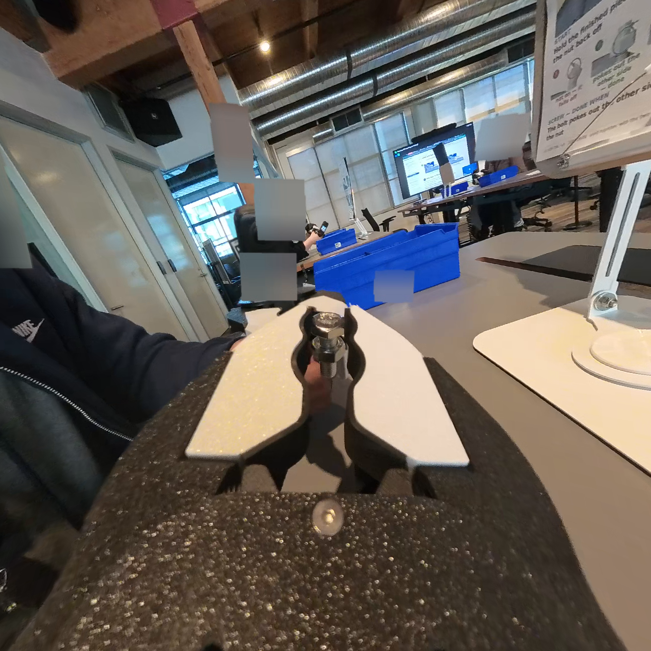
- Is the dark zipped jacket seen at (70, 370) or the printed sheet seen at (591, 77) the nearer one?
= printed sheet
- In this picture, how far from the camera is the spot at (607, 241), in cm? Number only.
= 25
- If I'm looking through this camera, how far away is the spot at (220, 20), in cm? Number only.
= 245
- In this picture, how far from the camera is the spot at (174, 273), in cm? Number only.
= 324
